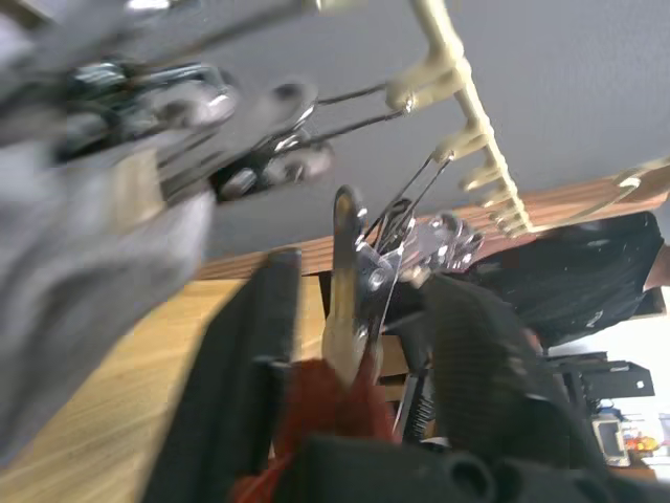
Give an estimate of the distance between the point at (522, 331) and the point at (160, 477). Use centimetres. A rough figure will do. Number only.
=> 7
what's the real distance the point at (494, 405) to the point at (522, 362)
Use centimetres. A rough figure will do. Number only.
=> 1
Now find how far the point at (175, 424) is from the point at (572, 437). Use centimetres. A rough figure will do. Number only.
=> 6
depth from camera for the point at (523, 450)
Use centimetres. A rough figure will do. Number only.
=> 6
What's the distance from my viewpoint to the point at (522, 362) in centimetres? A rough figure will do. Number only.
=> 7
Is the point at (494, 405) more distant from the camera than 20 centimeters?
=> Nope
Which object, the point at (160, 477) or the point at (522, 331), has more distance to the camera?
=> point at (522, 331)
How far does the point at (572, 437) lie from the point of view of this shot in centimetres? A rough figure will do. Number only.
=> 6
